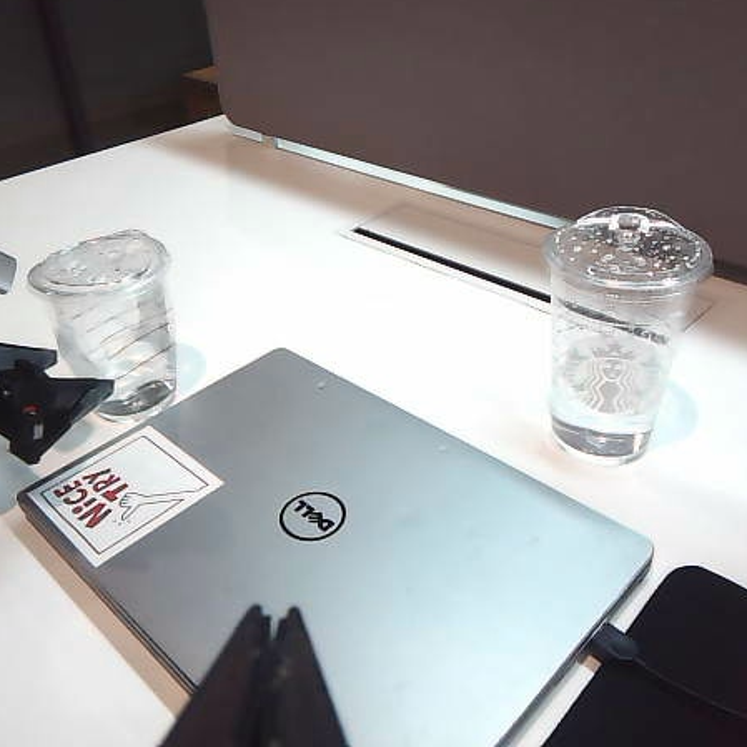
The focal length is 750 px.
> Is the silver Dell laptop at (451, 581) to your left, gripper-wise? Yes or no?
No.
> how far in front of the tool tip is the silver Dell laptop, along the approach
Approx. 22.0 centimeters.
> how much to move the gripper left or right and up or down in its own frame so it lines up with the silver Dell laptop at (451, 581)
Right: 6.0 centimeters; down: 24.0 centimeters.
